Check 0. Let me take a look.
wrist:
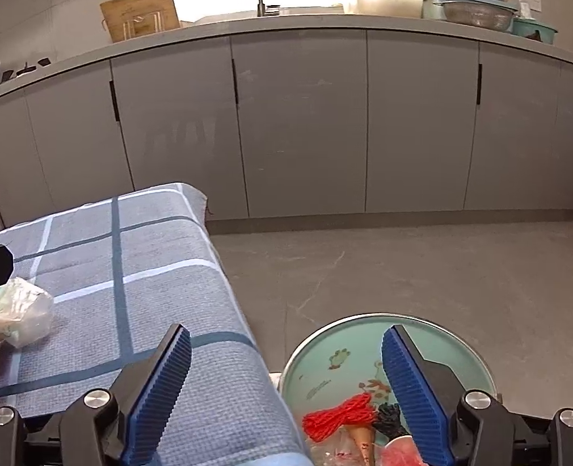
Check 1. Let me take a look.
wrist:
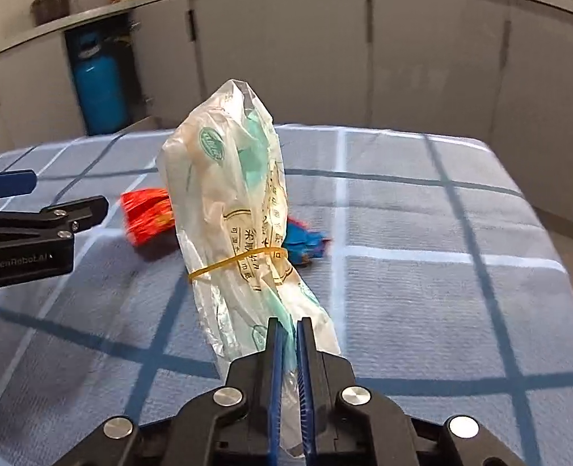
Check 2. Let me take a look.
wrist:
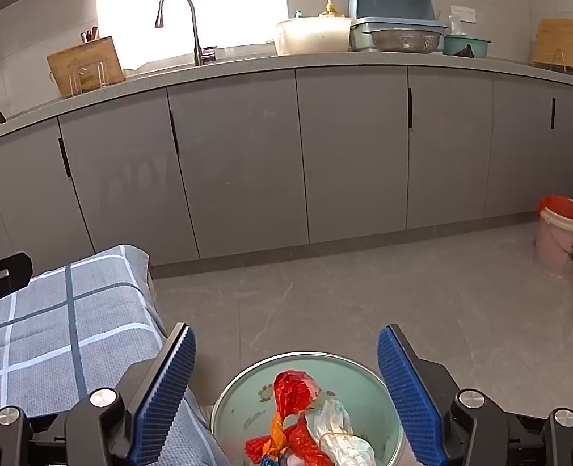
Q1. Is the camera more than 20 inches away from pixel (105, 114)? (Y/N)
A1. Y

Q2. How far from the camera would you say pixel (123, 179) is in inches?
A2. Around 44.9 inches

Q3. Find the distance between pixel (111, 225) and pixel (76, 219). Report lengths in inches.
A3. Around 5.9 inches

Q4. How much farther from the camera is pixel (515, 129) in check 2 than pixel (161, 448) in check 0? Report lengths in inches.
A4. 42.3 inches

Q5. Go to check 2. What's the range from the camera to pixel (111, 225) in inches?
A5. Around 47.6 inches

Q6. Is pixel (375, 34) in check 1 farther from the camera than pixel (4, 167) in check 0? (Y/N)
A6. N

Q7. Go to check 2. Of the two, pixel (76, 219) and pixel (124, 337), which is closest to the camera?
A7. Pixel (124, 337)

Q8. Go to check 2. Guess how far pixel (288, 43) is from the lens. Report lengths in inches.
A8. Around 42.1 inches

